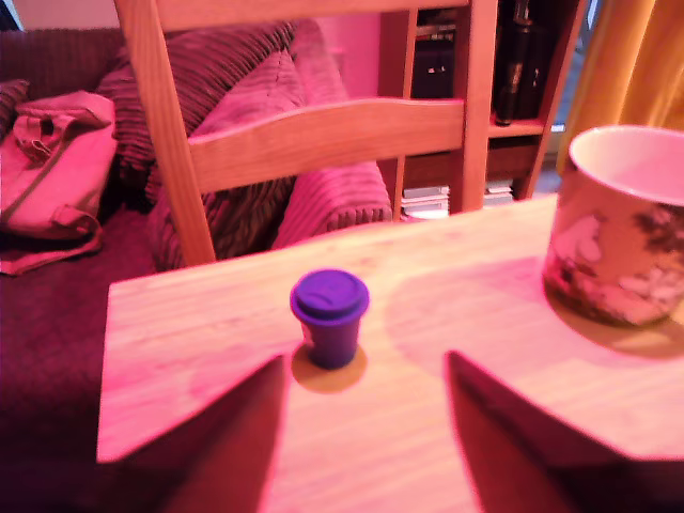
Q1. I need the width of the small purple coffee capsule.
A1. approximately 3.1 centimeters

Q2. Estimate the distance between the camera and the white coffee cup.
A2. approximately 21.8 centimeters

Q3. What's the depth to the pink bag?
A3. approximately 85.4 centimeters

Q4. Which is closer: the light wooden table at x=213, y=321, the small purple coffee capsule?
A4. the small purple coffee capsule

